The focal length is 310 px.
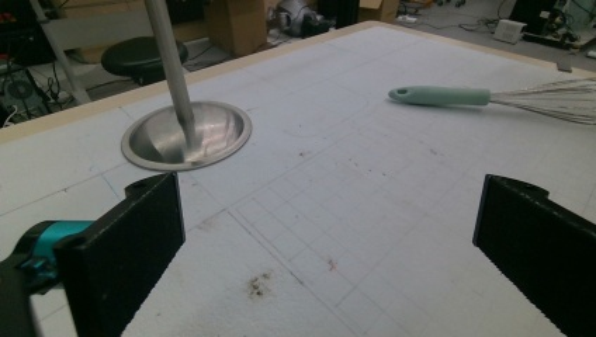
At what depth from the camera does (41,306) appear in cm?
19.6

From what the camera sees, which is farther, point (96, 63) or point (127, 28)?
point (96, 63)

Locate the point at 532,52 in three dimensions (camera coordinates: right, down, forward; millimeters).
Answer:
(1920, -938, 2459)

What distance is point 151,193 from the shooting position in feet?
0.25

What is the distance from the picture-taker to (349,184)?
292 millimetres

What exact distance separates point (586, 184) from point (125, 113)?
527 mm

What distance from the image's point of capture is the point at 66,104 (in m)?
1.67

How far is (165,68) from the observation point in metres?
0.31

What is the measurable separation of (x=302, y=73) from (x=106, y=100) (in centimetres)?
29.7

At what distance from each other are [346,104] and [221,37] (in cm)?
220.0

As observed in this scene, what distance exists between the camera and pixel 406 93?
414 millimetres

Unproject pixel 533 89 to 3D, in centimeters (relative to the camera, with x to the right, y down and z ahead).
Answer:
(34.8, -11.5, 44.2)

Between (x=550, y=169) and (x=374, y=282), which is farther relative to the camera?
(x=550, y=169)

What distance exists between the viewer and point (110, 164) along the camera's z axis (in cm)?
31.3

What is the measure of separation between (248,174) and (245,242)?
83 millimetres

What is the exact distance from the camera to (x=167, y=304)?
19.8cm

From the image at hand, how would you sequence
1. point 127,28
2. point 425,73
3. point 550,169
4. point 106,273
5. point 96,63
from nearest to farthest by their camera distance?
point 106,273 < point 550,169 < point 425,73 < point 127,28 < point 96,63
